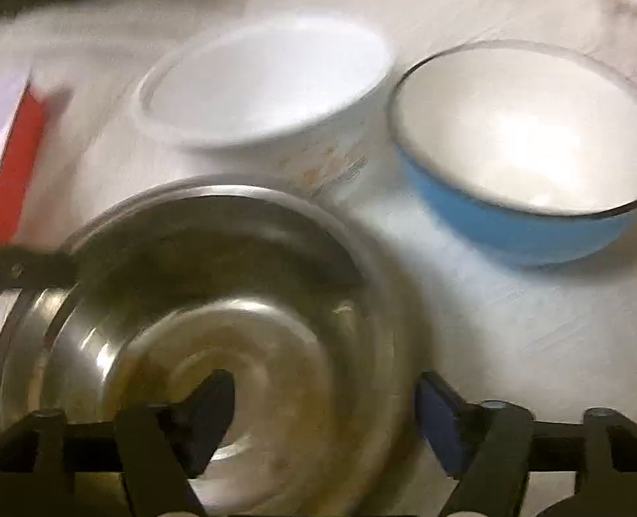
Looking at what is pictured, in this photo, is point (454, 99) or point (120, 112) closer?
point (454, 99)

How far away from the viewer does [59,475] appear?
63 mm

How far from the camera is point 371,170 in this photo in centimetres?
32.6

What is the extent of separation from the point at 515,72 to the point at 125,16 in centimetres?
38.8

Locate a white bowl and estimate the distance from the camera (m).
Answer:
(265,85), 0.337 m

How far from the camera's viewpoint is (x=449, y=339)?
0.813 ft

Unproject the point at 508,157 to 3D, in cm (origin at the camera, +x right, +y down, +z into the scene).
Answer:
(12.3, -6.5, 29.8)

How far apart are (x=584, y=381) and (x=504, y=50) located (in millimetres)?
197

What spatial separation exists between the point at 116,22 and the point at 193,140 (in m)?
0.31

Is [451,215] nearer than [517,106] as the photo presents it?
Yes

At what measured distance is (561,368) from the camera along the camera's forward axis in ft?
0.73

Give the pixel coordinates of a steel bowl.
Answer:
(212, 334)

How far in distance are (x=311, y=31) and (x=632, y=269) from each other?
26.0 cm

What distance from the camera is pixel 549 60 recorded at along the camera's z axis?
25.9 cm

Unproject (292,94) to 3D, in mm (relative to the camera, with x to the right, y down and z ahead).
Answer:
(-19, -117, 338)

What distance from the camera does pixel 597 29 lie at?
0.31 m

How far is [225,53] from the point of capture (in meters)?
0.32

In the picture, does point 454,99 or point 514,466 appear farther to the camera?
point 454,99

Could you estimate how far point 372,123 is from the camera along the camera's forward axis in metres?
0.28
